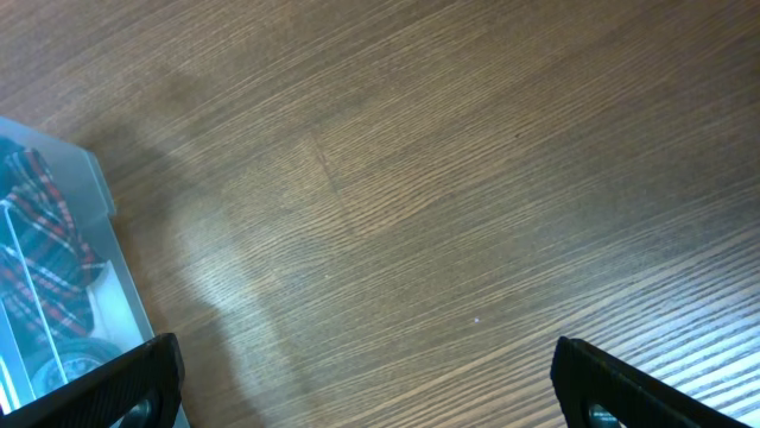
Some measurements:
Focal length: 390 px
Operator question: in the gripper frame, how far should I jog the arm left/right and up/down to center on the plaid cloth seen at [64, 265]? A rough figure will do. 23 cm left, then 8 cm down.
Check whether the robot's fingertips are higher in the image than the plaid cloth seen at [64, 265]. No.
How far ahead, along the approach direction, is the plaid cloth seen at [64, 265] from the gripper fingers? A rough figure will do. 16 cm.
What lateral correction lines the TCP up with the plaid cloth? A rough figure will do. 23 cm left.
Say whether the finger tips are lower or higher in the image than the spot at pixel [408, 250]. Lower.
